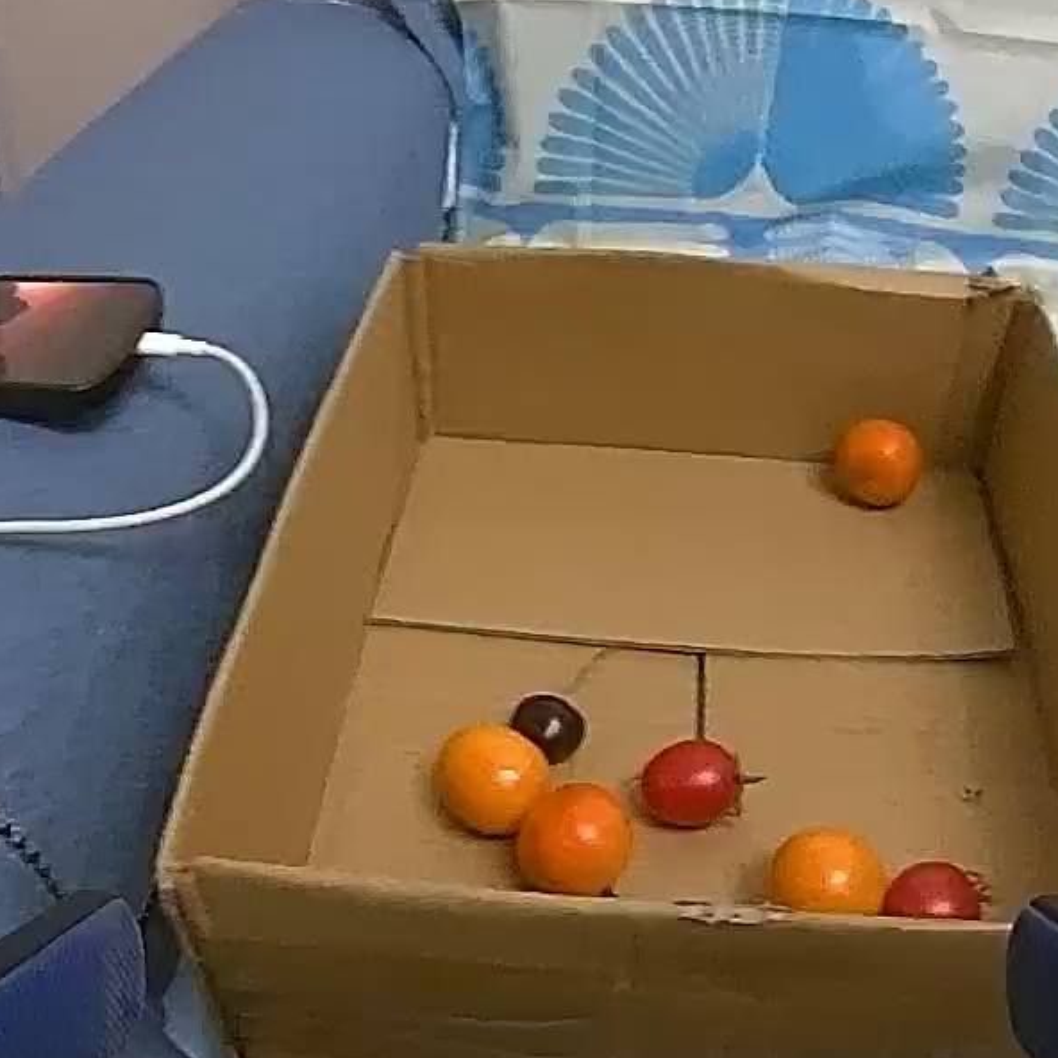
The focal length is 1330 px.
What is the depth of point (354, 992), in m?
0.341
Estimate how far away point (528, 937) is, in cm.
31.9
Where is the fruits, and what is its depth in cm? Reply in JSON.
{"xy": [572, 840], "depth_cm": 41.7}
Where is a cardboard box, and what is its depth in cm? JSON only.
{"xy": [676, 1028], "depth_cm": 33.7}
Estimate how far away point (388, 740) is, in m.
0.489
